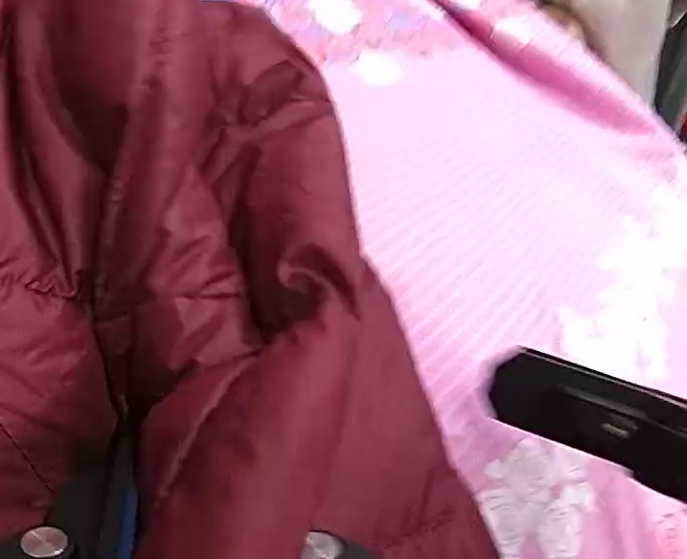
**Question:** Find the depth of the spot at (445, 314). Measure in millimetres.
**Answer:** 253 millimetres from the camera.

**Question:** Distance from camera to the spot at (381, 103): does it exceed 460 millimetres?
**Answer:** No

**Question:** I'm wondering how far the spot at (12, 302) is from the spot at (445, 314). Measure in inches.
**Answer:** That's roughly 7.0 inches.

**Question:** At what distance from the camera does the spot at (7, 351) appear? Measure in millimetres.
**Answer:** 118 millimetres, roughly.

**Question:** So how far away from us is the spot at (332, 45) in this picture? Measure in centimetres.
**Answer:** Around 36.0 centimetres.

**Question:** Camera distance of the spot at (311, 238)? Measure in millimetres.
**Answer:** I'd say 117 millimetres.

